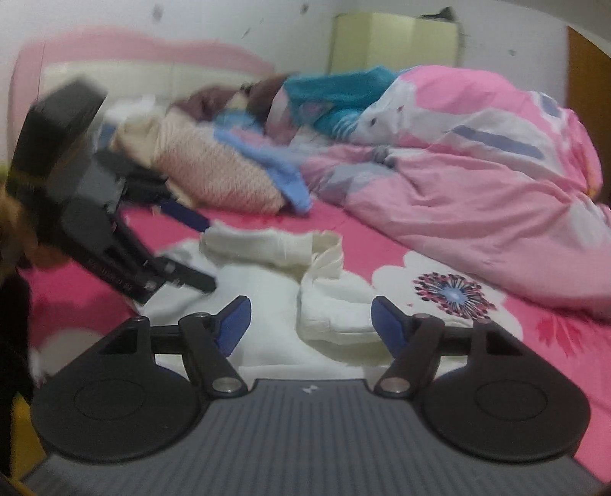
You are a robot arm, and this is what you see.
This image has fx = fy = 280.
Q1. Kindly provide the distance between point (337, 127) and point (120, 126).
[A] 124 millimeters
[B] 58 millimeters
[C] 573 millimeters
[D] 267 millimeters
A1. C

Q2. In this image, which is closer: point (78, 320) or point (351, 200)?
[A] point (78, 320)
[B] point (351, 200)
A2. A

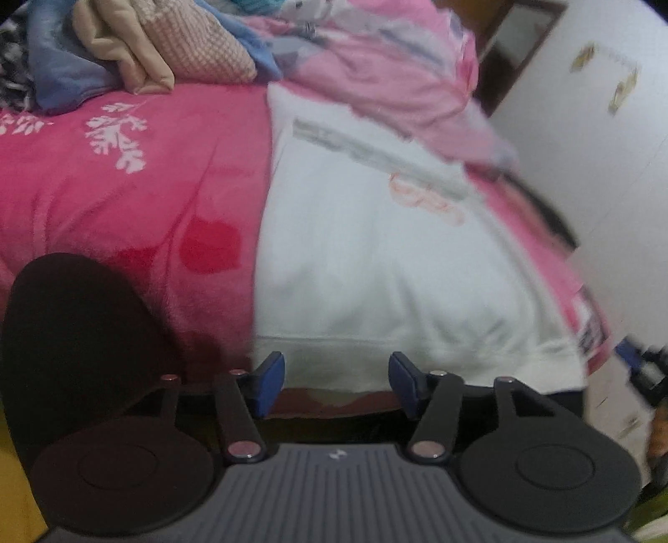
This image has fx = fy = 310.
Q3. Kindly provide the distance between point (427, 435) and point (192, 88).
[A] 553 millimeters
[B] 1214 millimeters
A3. A

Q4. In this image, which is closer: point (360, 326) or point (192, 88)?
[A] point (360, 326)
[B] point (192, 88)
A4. A

